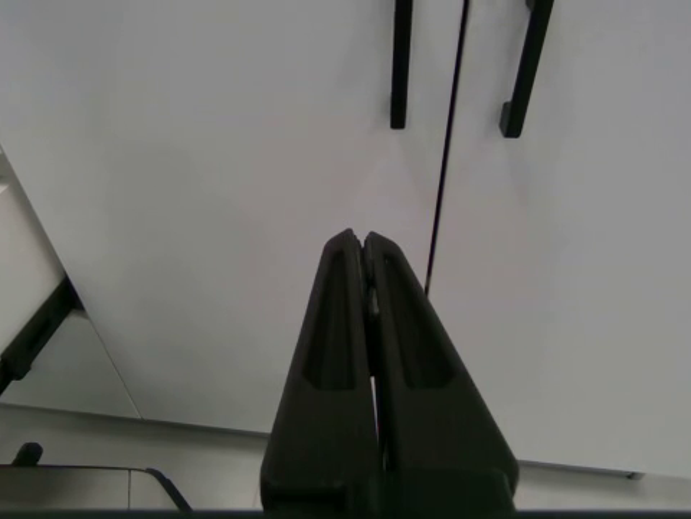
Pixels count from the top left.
Tell me how far it is between the white cabinet doors at (231, 188) and point (540, 147). I need it in centimeters. Number only.

25.8

Say whether the white cabinet doors at (231, 188) is located less than 30 cm from the camera that shot this.

no

Taking depth into account, what's the distance between point (389, 219) and point (477, 222)? I need it in centimeters. Number only.

7.7

From the camera's point of view, how much farther is point (477, 222) than point (153, 39)? I need it in centimeters. Number only.

8.1

Say how far point (459, 211) is from point (153, 39). I need it in centimeters. Number only.

27.7

ok so point (585, 348) and point (540, 147), which one is further away from the camera in this shot

point (585, 348)

the depth at point (389, 219)? I need it in centimeters. Number only.

41.9

Depth of point (244, 205) from the viewer? I need it in centimeters. Number only.

42.2

